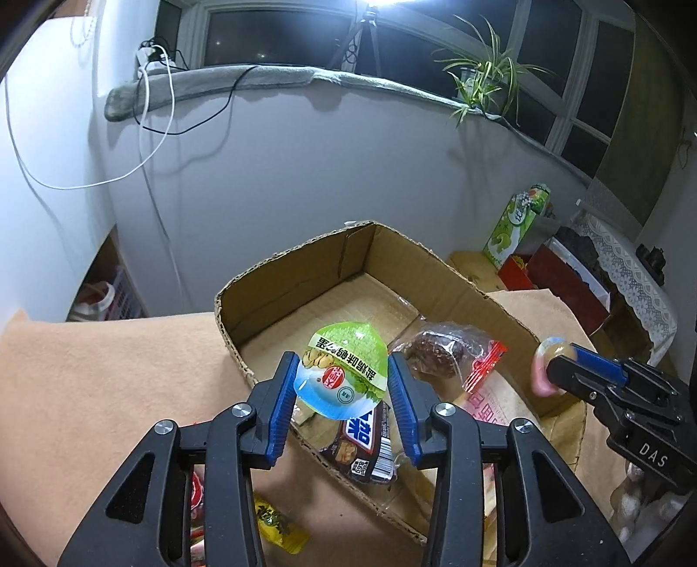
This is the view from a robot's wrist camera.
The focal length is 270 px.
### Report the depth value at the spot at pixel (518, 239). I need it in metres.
approx. 0.700 metres

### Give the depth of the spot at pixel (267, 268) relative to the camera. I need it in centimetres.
approx. 17.9 centimetres

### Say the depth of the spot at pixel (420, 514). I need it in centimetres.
approx. 12.6 centimetres

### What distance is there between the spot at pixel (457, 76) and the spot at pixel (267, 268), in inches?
approx. 27.5 inches

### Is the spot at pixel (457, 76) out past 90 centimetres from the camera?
no

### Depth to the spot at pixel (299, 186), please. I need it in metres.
approx. 0.546 metres

